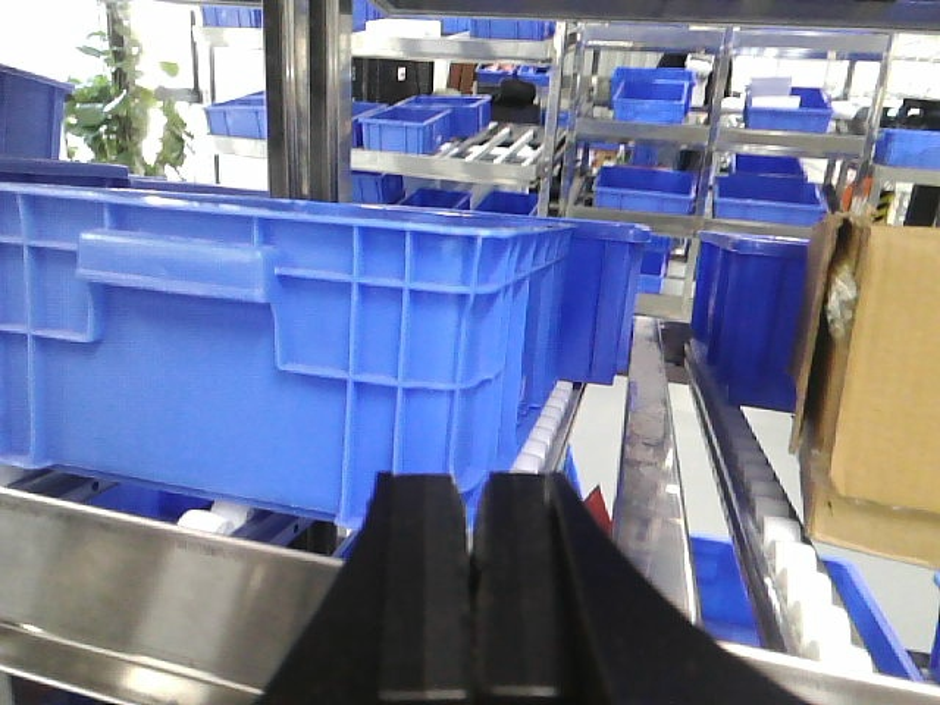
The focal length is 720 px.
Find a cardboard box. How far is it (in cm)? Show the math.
Pixel: (867, 363)
Endpoints: (865, 222), (865, 550)
Apparent span = 550 − 222 = 328 px
Real span ≈ 19.3 cm
Distance = focal length × real span ÷ apparent span = 720 × 19.3 ÷ 328 = 42.4 cm
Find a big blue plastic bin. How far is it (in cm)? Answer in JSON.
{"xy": [253, 351], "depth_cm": 37.9}
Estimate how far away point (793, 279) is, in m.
0.717
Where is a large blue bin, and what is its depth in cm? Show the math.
Pixel: (749, 290)
Endpoints: (740, 404), (753, 236)
Apparent span = √((753 − 740)² + (404 − 236)²) = 169 px
Real span ≈ 17.7 cm
Distance = focal length × real span ÷ apparent span = 720 × 17.7 ÷ 169 = 75.4 cm
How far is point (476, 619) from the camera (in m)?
0.082
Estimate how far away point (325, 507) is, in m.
0.388
